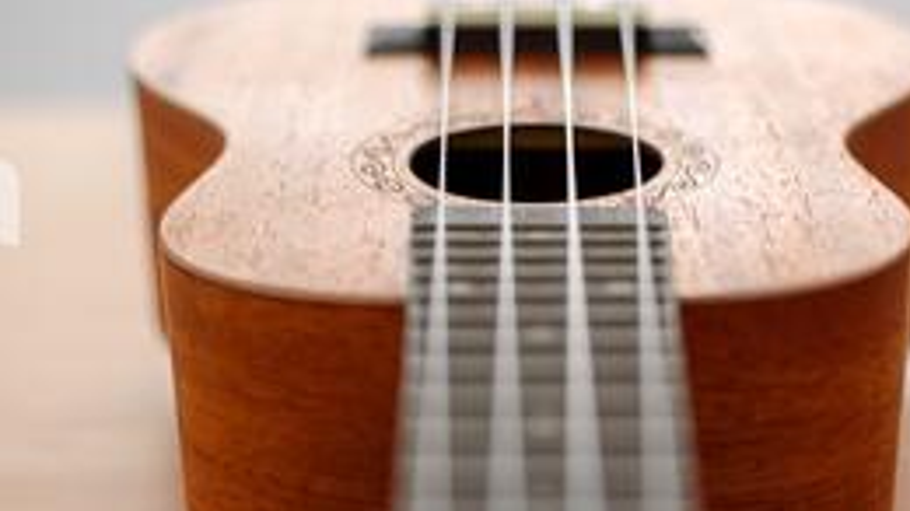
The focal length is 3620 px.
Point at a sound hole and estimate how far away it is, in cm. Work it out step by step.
Position in the image: (533, 162)
Edges: (414, 162), (663, 162)
Apparent span = 663 - 414 = 249 px
True span ≈ 4.5 cm
Distance = focal length · true span / apparent span = 3620 · 4.5 / 249 = 65.4 cm
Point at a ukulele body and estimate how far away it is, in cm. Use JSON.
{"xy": [337, 264], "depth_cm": 57.2}
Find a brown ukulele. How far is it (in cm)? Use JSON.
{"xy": [526, 446], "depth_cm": 51.7}
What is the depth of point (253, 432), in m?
0.577
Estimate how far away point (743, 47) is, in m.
0.711
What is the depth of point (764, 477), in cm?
57.0
